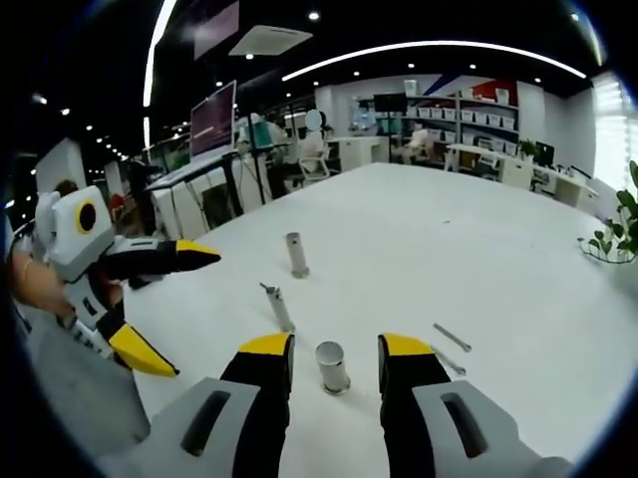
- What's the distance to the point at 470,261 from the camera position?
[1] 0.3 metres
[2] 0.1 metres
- [1] 0.3 metres
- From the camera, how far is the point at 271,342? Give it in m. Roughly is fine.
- 0.1 metres
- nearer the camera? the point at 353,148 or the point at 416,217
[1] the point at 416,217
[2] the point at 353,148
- [1] the point at 416,217
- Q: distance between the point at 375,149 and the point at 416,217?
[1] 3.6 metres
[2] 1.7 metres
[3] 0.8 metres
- [1] 3.6 metres
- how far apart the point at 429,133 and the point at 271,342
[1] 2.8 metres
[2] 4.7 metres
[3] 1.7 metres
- [2] 4.7 metres
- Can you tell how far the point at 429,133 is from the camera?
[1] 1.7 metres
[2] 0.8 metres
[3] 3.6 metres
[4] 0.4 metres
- [3] 3.6 metres
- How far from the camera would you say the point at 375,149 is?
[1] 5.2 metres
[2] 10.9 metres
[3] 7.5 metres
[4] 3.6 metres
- [4] 3.6 metres
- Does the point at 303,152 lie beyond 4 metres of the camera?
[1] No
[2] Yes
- [1] No
